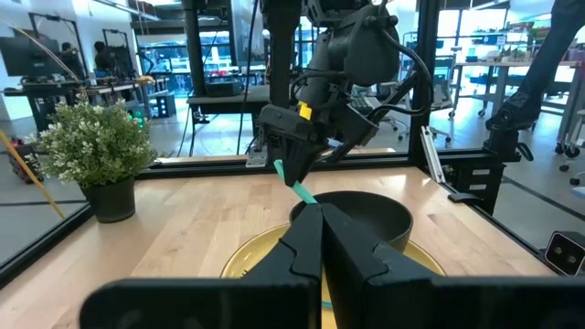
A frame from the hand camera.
**Question:** what depth is the spot at [96, 111] at
(in millimetres)
**Answer:** 480

**Question:** depth of the spot at [108, 214]
(in millimetres)
**Answer:** 530

**Question:** am i right that the spot at [195, 239] is further from camera than the spot at [380, 66]
(Y/N)
**Answer:** Y

**Question:** Does the spot at [437, 179] lie beyond 1000 millimetres of the camera? (Y/N)
**Answer:** N

**Question:** Estimate the camera's range to the spot at [434, 15]. (in millimetres)
**Answer:** 656

**Question:** Tell me how far into the scene the spot at [521, 118] sits, measured from the camera. (in millimetres)
**Answer:** 727

**Question:** In three-dimensional space, how far apart are the spot at [108, 214] and the spot at [521, 118] in millimetres?
**Answer:** 944

**Question:** Compute the norm of the vector from the spot at [434, 15] to the spot at [96, 111]. (in millimetres)
**Answer:** 707

